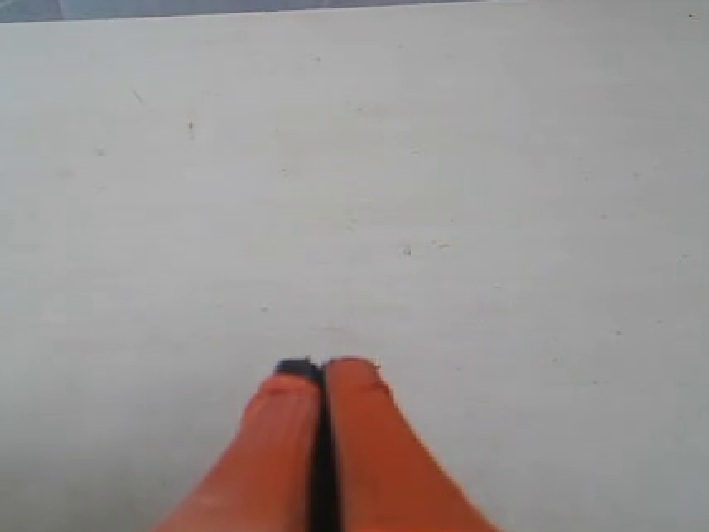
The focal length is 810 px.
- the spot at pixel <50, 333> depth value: 38 cm.
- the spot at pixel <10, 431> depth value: 34 cm.
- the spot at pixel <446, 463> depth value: 32 cm.
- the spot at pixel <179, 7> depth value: 75 cm.
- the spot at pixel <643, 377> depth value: 35 cm.
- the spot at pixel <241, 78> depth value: 56 cm.
